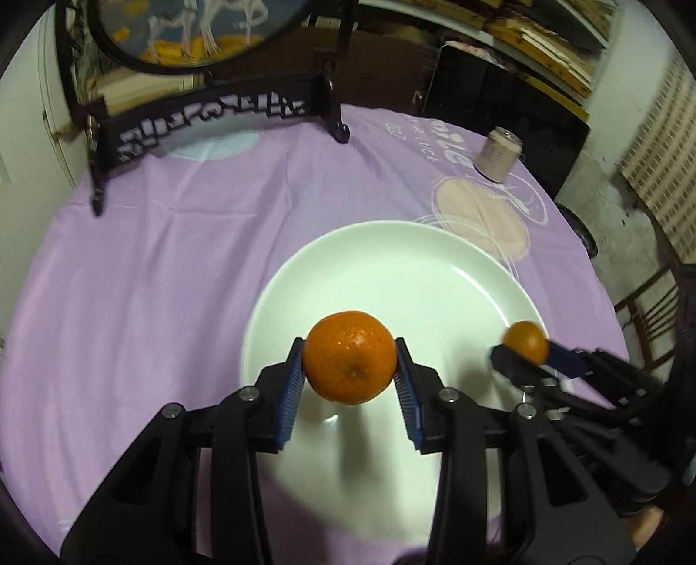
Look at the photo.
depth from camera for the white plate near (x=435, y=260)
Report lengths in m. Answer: About 0.242 m.
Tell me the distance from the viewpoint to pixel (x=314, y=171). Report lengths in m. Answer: About 0.316 m.
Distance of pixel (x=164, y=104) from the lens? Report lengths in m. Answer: About 0.234 m.
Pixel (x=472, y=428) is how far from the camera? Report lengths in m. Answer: About 0.058 m.
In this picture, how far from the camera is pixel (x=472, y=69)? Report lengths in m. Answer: About 1.676 m.
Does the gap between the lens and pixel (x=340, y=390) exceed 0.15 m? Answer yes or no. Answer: No.
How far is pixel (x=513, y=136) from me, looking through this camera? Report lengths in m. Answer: About 0.355 m.
